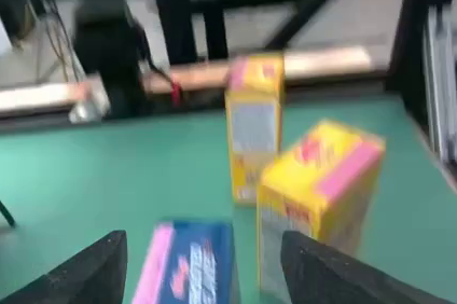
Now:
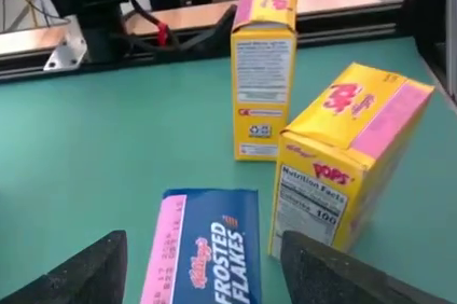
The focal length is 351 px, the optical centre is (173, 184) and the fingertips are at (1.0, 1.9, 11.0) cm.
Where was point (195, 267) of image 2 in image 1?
[176, 282]
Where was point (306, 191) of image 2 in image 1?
[280, 227]
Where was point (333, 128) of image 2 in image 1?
[299, 176]
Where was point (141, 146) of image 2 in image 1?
[151, 188]
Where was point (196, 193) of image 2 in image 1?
[183, 226]
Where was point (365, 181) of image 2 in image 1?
[324, 218]
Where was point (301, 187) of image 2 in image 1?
[276, 223]
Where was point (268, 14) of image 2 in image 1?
[257, 82]
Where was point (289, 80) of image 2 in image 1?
[277, 135]
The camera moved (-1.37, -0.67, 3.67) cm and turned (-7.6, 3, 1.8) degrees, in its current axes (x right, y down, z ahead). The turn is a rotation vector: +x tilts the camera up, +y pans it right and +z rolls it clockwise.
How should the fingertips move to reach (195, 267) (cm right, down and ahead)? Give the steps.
Match in image 1: (176, 282)
Lens distortion: small
Without the rotation = (176, 282) rotated by (7.6, -3, -1.8) degrees = (160, 234)
Parallax in x = 160 − 195 = -35 px
Pixels from centre = 160 − 173 = -13 px
Depth = (focal length × move right − pixels from centre × move ahead) ÷ parallax = (351 × (-1.37) − (-13) × 3.67) ÷ (-35) = (-480.87 − (-47.71)) ÷ (-35) = -433.16 ÷ (-35) = 12.4 cm
Right of the camera = (x − centre x) × depth ÷ focal length = (195 − 173) × 12.4 ÷ 351 = 0.8 cm
Down from the camera = (y − centre y) × depth ÷ focal length = (267 − 184) × 12.4 ÷ 351 = 2.9 cm
Offset = (right, down, depth) − fingertips = (0.8, 2.9, 12.4) − (1.0, 1.9, 11.0) = (-0.2, 1.0, 1.4) cm
Is that point where the fingertips would close? maybe
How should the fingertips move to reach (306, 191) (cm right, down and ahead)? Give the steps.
Match in image 1: (280, 227)
Lens distortion: small
Without the rotation = (280, 227) rotated by (7.6, -3, -1.8) degrees = (260, 177)
Parallax in x = 260 − 306 = -46 px
Pixels from centre = 260 − 173 = 87 px
Depth = (focal length × move right − pixels from centre × move ahead) ÷ parallax = (351 × (-1.37) − 87 × 3.67) ÷ (-46) = (-480.87 − 319.29) ÷ (-46) = -800.16 ÷ (-46) = 17.4 cm
Right of the camera = (x − centre x) × depth ÷ focal length = (306 − 173) × 17.4 ÷ 351 = 6.6 cm
Down from the camera = (y − centre y) × depth ÷ focal length = (191 − 184) × 17.4 ÷ 351 = 0.3 cm
Offset = (right, down, depth) − fingertips = (6.6, 0.3, 17.4) − (1.0, 1.9, 11.0) = (5.6, -1.6, 6.4) cm
Is that point where the fingertips would close? no
